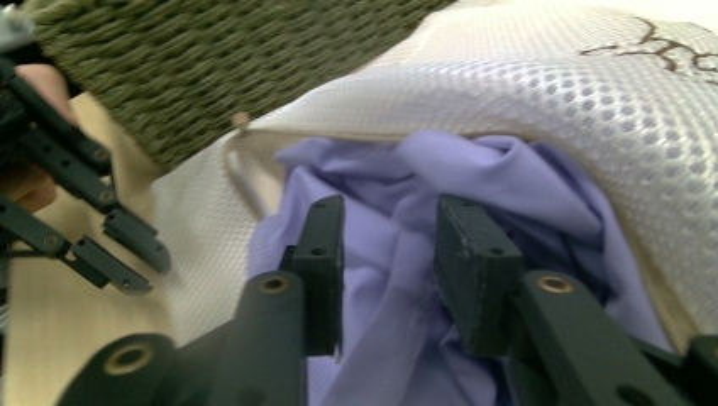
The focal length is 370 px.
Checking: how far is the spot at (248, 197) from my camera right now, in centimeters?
It's about 21.3 cm away.

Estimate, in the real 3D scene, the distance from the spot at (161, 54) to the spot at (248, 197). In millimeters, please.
Around 111 mm, point to point.

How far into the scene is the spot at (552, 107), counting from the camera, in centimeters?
Estimated at 9.2 cm.

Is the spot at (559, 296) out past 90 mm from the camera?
No

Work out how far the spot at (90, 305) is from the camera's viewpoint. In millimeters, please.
It's 217 mm away.

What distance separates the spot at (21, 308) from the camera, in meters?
Approximately 0.229 m.

